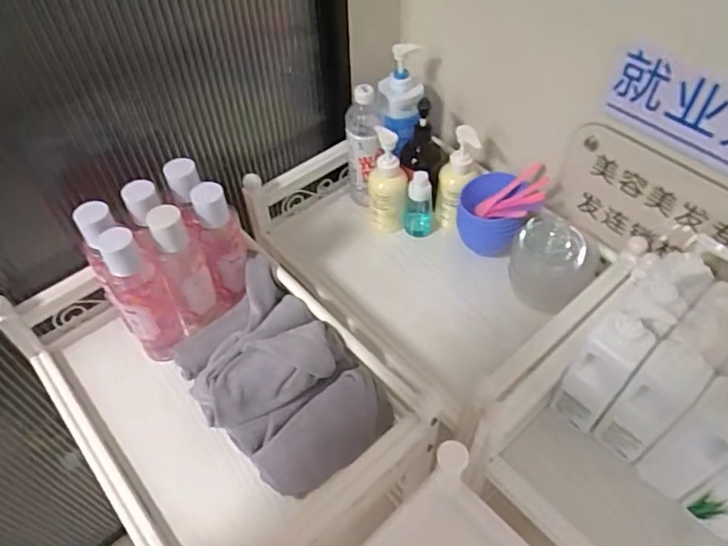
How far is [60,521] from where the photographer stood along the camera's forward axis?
1.048 metres

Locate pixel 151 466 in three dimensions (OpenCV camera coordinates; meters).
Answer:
(-0.276, 0.250, 0.714)

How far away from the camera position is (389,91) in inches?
31.96

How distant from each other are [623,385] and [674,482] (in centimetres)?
15.0

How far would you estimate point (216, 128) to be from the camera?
2.885 ft

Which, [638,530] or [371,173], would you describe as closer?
[638,530]

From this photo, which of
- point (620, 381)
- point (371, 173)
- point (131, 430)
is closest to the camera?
point (620, 381)

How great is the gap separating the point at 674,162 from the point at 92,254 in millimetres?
711

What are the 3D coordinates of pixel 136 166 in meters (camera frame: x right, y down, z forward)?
(-0.321, -0.150, 0.779)

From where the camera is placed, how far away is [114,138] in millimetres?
758

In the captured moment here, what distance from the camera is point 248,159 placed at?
0.927 m

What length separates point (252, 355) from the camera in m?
0.673

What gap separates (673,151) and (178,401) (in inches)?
27.88

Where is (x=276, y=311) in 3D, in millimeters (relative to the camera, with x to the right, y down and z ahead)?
(-117, 52, 742)

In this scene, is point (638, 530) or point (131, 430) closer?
point (638, 530)

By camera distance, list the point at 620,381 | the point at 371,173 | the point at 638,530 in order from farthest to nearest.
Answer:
the point at 371,173, the point at 638,530, the point at 620,381

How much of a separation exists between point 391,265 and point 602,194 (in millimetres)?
328

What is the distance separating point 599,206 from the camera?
757 mm

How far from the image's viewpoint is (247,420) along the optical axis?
66.2cm

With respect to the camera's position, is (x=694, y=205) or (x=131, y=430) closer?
(x=694, y=205)

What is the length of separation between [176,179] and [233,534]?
434 mm

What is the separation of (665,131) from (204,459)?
2.255ft

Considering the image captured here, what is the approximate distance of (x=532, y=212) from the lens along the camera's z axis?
2.441ft
